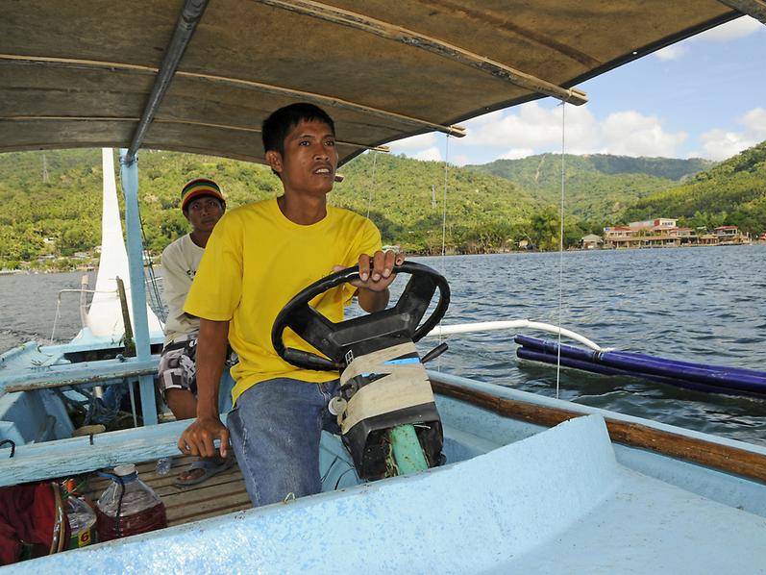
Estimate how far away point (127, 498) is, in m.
2.113
